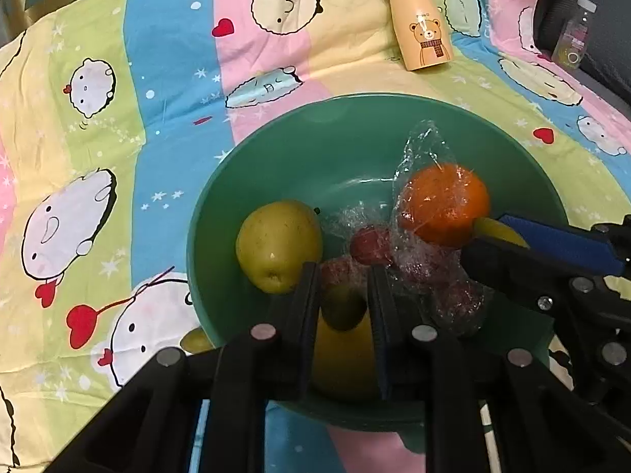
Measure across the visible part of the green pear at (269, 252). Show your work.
Real size ≈ 5.9 cm
Edge pixels: (247, 277), (311, 208)
Size in the image = sqrt((311 - 247)^2 + (277 - 208)^2) = 94 px
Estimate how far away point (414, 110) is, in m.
0.217
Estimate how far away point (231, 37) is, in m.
0.327
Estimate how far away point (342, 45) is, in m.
0.397
